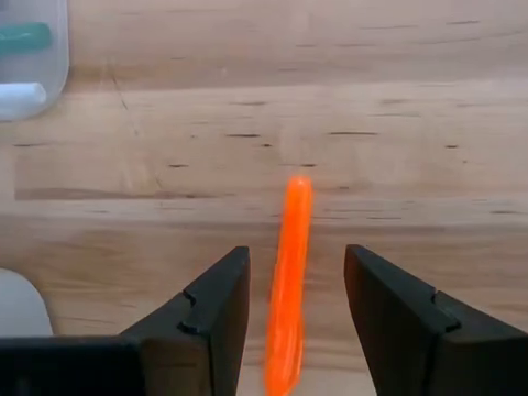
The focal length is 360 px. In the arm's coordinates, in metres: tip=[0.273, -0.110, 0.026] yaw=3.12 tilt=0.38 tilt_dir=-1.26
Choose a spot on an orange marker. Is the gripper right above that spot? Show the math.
Orange marker: pixel (289, 281)
Spot straight below the gripper: (305, 245)
Gap right in the picture ≈ -0.007 m
Gap up in the picture ≈ -0.015 m
Picture right, in the arm's axes = (cos(yaw), sin(yaw)) = (cos(3.12), sin(3.12)) = (-1.000, 0.022)
Picture up, in the arm's axes = (-sin(yaw), cos(yaw)) = (-0.022, -1.000)
Move = gap right · picture right + gap up · picture up = -0.007 · (-1.000, 0.022) + (-0.015) · (-0.022, -1.000) = (0.007, 0.015) m
Target = tip + move = (0.273, -0.110) + (0.007, 0.015) = (0.280, -0.095) m
Length of the move = √(0.007² + 0.015²) = 0.017 m
Lined up (within 0.02 m)? 0.017 < 0.02, so yes
